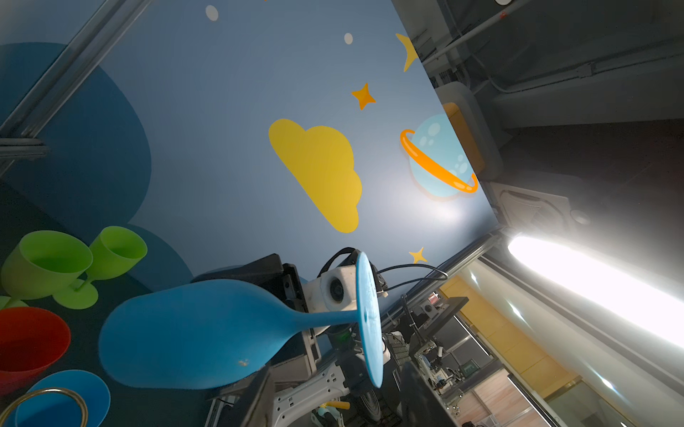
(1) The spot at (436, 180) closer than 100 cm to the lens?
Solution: yes
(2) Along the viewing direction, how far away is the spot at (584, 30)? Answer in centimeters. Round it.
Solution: around 193 cm
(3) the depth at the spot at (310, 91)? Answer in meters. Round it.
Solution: around 0.60 m
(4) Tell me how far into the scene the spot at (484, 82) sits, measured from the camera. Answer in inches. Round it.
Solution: around 96 in
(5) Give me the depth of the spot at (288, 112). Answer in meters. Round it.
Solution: around 0.61 m
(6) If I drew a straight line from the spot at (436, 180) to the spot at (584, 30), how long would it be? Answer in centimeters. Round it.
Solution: around 246 cm
